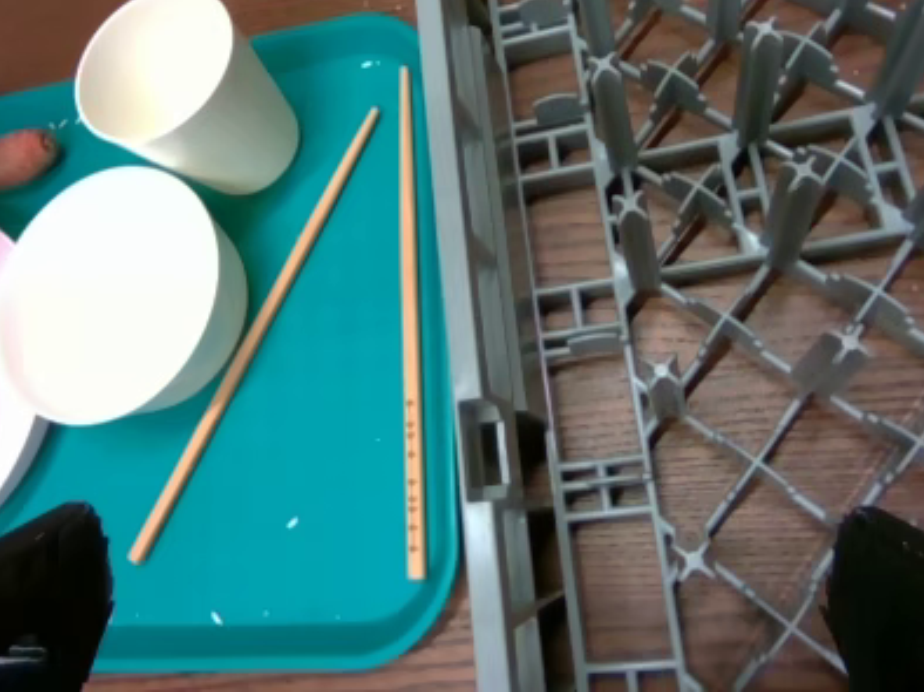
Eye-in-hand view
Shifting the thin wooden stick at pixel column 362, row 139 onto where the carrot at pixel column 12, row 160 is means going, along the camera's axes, 20 cm left, 1 cm down and 3 cm forward.
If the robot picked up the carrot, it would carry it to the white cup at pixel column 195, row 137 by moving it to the right in the frame.
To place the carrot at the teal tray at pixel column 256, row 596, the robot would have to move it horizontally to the right in the image.
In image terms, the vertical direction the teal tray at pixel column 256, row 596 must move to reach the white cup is up.
